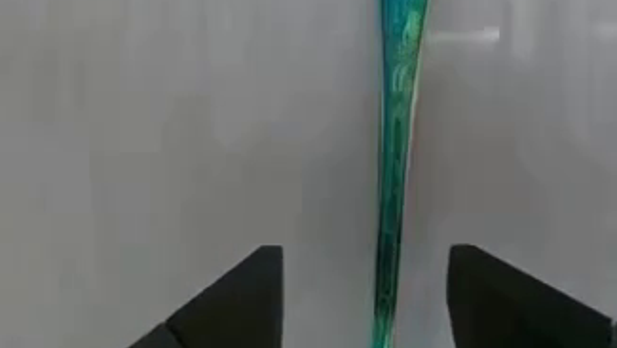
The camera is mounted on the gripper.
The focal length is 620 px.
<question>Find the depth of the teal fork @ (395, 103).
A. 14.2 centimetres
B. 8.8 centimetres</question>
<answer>A</answer>
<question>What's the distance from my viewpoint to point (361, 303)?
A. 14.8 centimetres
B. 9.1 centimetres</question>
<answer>A</answer>
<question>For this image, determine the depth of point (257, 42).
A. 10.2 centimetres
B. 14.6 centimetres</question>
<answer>B</answer>
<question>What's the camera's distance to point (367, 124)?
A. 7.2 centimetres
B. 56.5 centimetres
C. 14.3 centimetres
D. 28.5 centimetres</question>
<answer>C</answer>
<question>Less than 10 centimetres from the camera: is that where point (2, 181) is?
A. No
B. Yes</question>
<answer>A</answer>
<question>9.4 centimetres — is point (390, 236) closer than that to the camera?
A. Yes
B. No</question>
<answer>B</answer>
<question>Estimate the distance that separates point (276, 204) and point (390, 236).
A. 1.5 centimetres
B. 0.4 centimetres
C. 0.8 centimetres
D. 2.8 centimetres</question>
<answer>D</answer>
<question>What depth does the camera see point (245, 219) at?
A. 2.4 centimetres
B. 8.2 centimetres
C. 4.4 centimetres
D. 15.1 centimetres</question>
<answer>D</answer>
